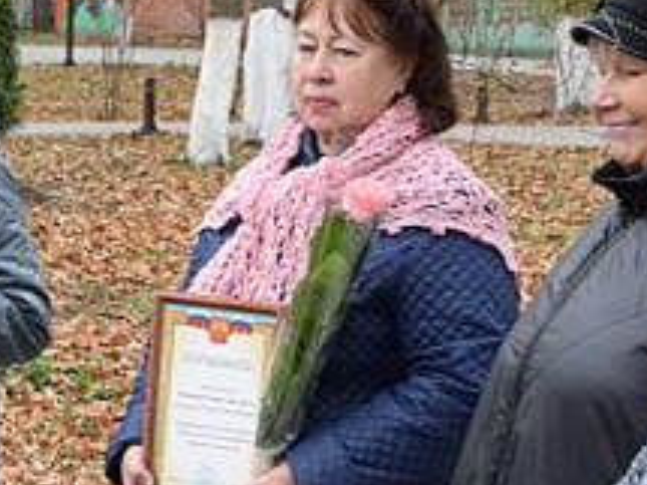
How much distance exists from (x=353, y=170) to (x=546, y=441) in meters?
0.90

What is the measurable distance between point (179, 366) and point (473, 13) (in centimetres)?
2882

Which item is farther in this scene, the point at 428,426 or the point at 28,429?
the point at 28,429

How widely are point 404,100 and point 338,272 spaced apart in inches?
25.6

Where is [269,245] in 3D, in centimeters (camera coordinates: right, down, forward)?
(-10, 1, 461)

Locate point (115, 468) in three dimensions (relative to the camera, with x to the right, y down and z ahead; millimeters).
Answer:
(-392, 427, 4770)

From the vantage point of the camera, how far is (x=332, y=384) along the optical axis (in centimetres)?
447

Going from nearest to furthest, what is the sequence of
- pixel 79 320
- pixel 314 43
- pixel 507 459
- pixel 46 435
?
pixel 507 459 < pixel 314 43 < pixel 46 435 < pixel 79 320

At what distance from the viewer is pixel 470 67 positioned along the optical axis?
35.9 metres

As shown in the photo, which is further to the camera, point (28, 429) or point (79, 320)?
point (79, 320)

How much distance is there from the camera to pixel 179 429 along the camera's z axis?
14.6ft

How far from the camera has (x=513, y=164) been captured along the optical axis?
23471 mm

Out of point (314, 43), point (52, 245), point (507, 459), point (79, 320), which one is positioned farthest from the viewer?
point (52, 245)

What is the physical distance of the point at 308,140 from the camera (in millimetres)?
4779

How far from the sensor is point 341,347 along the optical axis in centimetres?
445

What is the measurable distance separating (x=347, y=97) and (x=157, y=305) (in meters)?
0.51

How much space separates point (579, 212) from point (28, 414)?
8011mm

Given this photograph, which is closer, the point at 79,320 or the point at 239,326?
the point at 239,326

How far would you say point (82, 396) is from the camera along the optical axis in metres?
12.1

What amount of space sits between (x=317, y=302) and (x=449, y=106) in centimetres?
71

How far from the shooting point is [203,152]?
2221cm

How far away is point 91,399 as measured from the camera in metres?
12.0

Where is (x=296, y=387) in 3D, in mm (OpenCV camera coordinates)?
(-45, 241, 4199)
